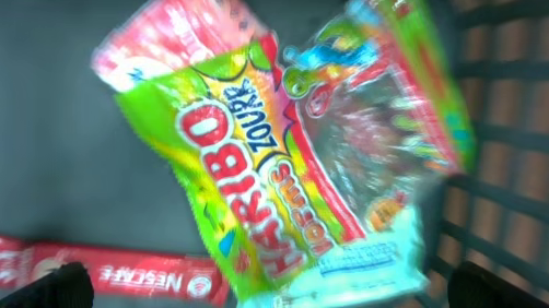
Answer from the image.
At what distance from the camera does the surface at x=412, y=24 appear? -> 0.189 m
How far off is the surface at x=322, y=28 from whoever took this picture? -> 0.197 m
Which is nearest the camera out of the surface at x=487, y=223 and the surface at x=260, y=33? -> the surface at x=260, y=33
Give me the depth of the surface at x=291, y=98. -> 0.180 m
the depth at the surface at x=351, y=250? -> 0.215 m
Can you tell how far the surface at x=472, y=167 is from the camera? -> 0.214 m
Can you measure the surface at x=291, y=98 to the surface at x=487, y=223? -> 0.139 m
